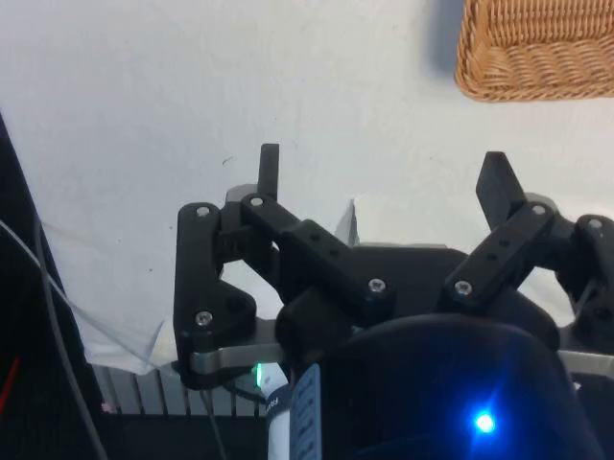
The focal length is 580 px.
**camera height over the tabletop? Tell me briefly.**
It's 51.8 cm up.

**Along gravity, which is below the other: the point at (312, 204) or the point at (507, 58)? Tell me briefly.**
It's the point at (312, 204).

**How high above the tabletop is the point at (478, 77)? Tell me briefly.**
It's 5.0 cm up.

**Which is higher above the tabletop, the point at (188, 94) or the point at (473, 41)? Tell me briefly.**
The point at (473, 41) is higher.

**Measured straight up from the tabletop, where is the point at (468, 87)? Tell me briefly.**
Its height is 6.0 cm.

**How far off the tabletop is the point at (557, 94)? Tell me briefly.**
It's 6.4 cm up.

